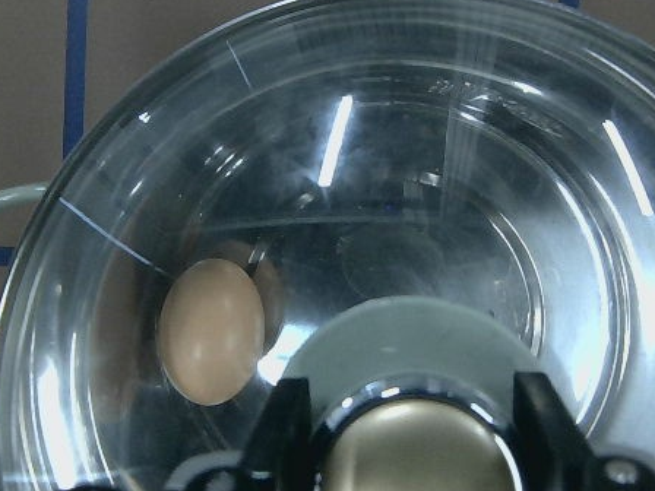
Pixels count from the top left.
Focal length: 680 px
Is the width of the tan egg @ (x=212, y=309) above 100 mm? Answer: no
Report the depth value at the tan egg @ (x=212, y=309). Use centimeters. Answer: around 26.6 cm
